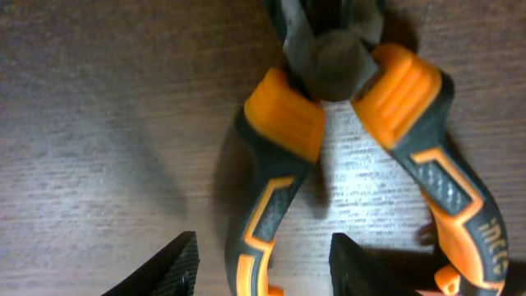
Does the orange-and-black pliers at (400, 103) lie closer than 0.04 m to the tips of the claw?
No.
